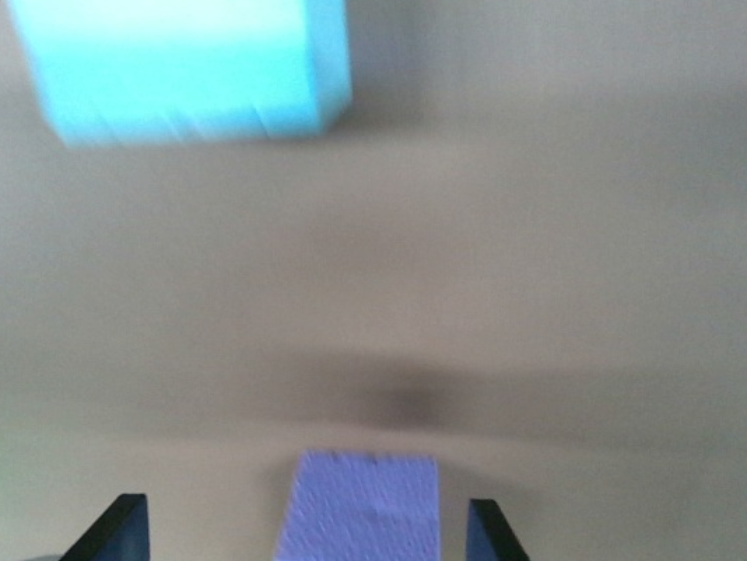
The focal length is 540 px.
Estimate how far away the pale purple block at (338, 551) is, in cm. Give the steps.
True span ≈ 5.4 cm
Edge pixels: (276, 551), (439, 551)
Apparent span = 439 - 276 = 163 px
Distance from the camera = focal length · true span / apparent span = 540 · 5.4 / 163 = 17.9 cm
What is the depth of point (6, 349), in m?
0.23
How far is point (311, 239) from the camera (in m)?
0.18
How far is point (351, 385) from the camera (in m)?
0.21
